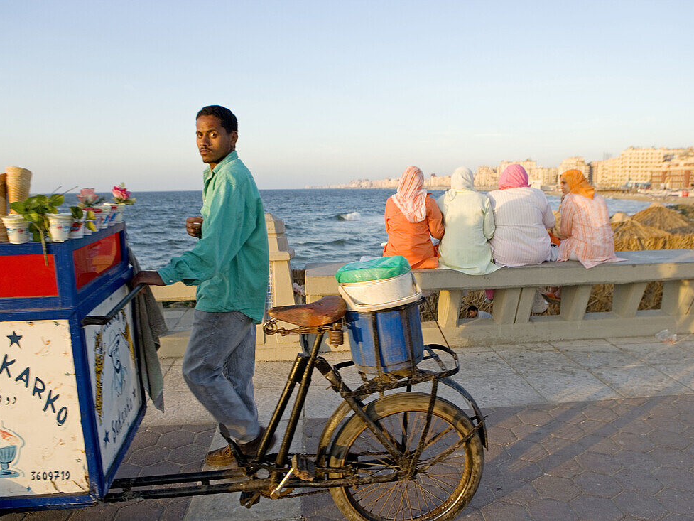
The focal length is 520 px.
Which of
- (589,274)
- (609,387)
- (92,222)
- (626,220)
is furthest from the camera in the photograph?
(626,220)

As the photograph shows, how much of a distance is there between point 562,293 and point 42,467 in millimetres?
4791

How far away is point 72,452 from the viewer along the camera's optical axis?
7.27ft

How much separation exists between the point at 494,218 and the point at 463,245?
19.6 inches

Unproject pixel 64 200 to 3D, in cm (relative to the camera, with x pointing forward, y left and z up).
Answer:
(216, 118, 25)

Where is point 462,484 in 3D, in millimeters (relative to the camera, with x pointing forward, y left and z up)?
(2603, -587, -1134)

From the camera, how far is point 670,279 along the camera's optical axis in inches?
202

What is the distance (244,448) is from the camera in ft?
9.23

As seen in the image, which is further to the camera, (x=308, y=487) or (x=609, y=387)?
(x=609, y=387)

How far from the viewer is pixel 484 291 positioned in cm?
658

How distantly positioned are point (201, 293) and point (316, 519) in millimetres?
1328

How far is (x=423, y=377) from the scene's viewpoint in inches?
93.3

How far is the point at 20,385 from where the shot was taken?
214cm

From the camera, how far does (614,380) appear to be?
4309 mm

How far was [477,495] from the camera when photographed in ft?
9.38

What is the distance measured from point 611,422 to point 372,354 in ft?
7.52

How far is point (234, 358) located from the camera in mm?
2887

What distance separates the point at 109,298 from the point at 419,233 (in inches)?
126

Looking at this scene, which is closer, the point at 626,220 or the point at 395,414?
the point at 395,414

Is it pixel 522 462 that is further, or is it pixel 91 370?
pixel 522 462

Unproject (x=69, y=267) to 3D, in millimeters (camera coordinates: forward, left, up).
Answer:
(2037, 1091, -28)

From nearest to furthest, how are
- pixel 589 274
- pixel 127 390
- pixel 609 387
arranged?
pixel 127 390 < pixel 609 387 < pixel 589 274

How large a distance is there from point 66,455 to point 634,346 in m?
4.97
